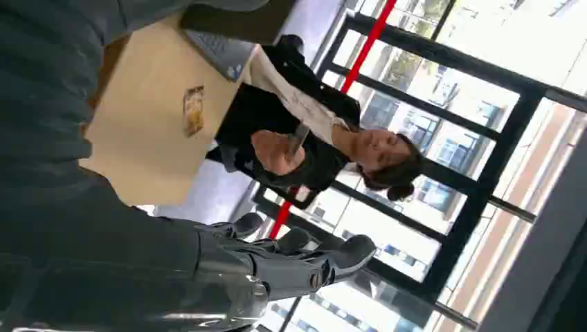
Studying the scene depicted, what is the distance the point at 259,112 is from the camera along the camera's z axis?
105.9 centimetres

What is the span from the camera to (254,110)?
3.478ft

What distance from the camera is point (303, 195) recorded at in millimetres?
1339
